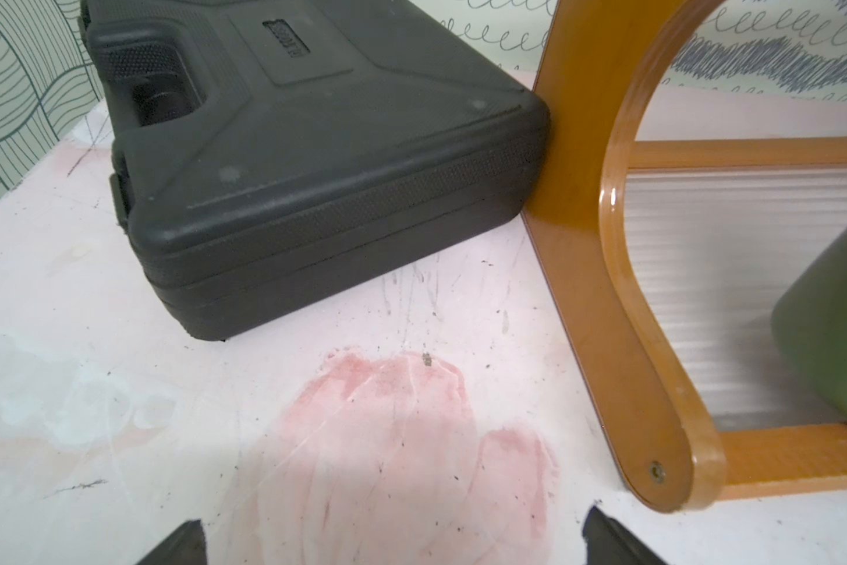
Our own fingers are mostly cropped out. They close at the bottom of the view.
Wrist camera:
three-part end effector move to the green canister ... Right: 14.9 cm, up: 2.3 cm and forward: 5.4 cm.
